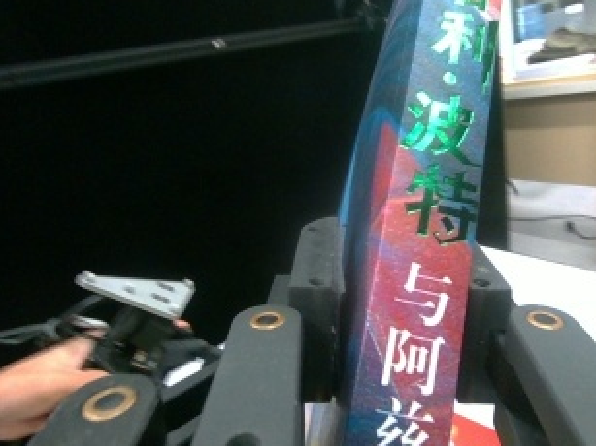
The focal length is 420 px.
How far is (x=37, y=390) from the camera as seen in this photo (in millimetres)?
325

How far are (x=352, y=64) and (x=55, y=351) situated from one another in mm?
1262

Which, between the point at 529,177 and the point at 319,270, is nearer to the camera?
the point at 319,270

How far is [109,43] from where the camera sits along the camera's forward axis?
1.066m

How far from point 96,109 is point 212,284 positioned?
0.542 metres

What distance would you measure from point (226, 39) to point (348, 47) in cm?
41.7

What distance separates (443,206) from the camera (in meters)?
0.073

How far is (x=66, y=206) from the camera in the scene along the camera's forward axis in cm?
104.9

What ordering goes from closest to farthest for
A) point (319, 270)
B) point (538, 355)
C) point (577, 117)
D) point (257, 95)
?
point (538, 355) → point (319, 270) → point (257, 95) → point (577, 117)

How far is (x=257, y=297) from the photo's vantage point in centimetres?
133.3

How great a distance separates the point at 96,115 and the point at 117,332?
2.833 ft

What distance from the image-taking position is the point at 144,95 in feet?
3.624

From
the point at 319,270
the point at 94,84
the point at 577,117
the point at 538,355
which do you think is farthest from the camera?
the point at 577,117

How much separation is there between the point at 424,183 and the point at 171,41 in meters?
1.203

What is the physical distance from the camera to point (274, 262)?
1.342 metres

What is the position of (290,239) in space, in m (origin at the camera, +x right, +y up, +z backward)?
(-0.020, -0.053, -1.359)

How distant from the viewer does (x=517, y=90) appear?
1521 millimetres

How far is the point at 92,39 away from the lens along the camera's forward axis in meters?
1.048

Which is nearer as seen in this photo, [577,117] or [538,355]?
[538,355]

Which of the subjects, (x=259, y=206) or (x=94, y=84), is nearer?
(x=94, y=84)

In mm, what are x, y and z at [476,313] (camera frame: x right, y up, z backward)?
(33, -17, -74)

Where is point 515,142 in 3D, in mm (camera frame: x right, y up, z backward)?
(879, 326, -1619)

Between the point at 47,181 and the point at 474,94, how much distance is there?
1.125m
